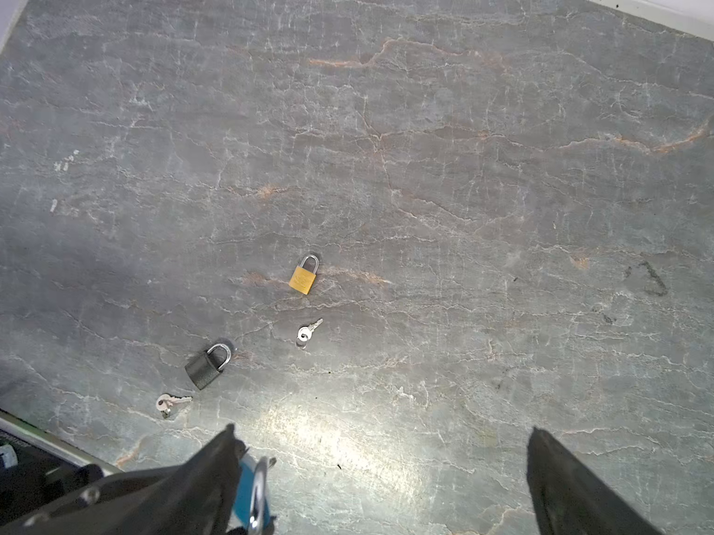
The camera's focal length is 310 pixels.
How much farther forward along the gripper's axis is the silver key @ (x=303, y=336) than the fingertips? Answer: Close to 9.1 inches.
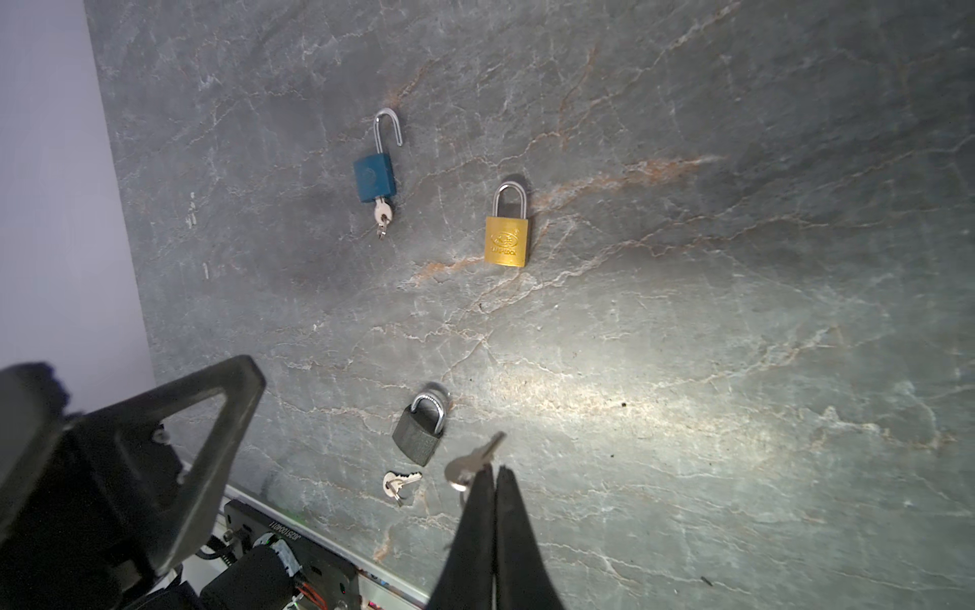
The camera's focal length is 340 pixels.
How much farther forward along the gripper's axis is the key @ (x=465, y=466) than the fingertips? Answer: Close to 4.0 inches.
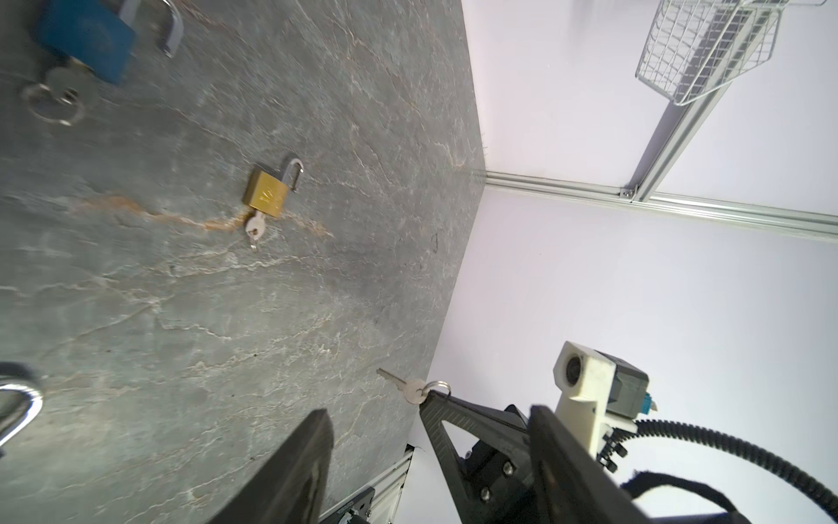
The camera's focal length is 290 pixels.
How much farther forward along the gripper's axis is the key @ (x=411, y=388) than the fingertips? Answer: Close to 3.1 inches.
